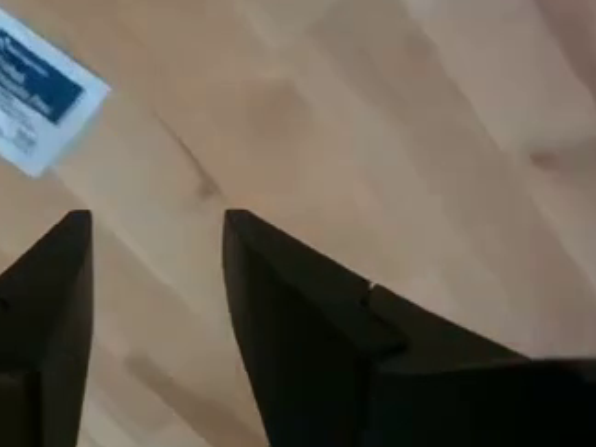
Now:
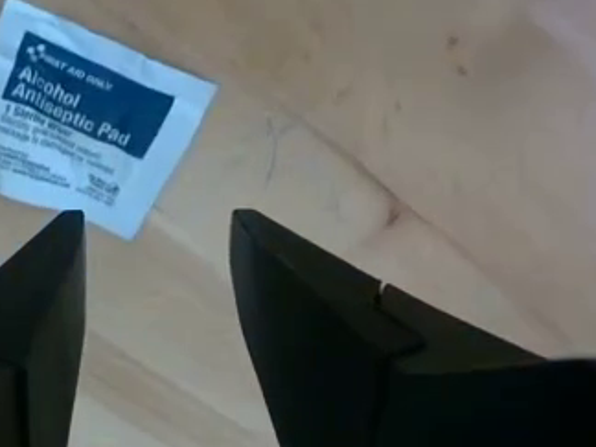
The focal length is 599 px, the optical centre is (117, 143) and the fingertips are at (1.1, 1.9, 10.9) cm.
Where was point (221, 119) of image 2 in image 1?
[109, 108]
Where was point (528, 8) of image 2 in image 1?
[291, 78]
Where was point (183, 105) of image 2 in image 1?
[88, 95]
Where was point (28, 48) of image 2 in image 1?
out of view
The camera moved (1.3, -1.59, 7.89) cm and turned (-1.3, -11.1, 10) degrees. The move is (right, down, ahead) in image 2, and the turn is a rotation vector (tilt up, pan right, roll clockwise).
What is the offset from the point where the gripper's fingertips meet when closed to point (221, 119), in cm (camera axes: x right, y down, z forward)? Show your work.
Same point in image 1: (109, 108)
Lens distortion: small
Without the rotation = (109, 108) rotated by (1.3, 11.1, -10) degrees = (218, 85)
Shift in y = 85 - 119 = -34 px
Pixels from centre = 85 - 143 = -58 px
Depth = (focal length × move down - pixels from centre × move ahead) / shift = (599 × (-1.59) - (-58) × 7.89) / (-34) = (-952.41 - (-457.62)) / (-34) = -494.79 / (-34) = 14.6 cm
Right of the camera = (x - centre x) × depth / focal length = (221 - 117) × 14.6 / 599 = 2.5 cm
Down from the camera = (y - centre y) × depth / focal length = (119 - 143) × 14.6 / 599 = -0.6 cm
From the fingertips = (right, down, depth) - fingertips = (2.5, -0.6, 14.6) - (1.1, 1.9, 10.9) = (1.4, -2.5, 3.7) cm
If I closed now, would that point be between the fingertips? no
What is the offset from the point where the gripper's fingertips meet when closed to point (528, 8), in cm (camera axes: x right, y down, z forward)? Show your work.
Same point in image 1: (291, 78)
Lens distortion: small
Without the rotation = (291, 78) rotated by (1.3, 11.1, -10) degrees = (409, 16)
Shift in x = 409 - 528 = -119 px
Pixels from centre = 409 - 117 = 292 px
Depth = (focal length × move right - pixels from centre × move ahead) / shift = (599 × 1.3 - 292 × 7.89) / (-119) = (778.7 - 2303.88) / (-119) = -1525.18 / (-119) = 12.8 cm
Right of the camera = (x - centre x) × depth / focal length = (528 - 117) × 12.8 / 599 = 8.8 cm
Down from the camera = (y - centre y) × depth / focal length = (8 - 143) × 12.8 / 599 = -2.9 cm
From the fingertips = (right, down, depth) - fingertips = (8.8, -2.9, 12.8) - (1.1, 1.9, 10.9) = (7.7, -4.8, 1.9) cm
If I closed now, would that point be between the fingertips? no
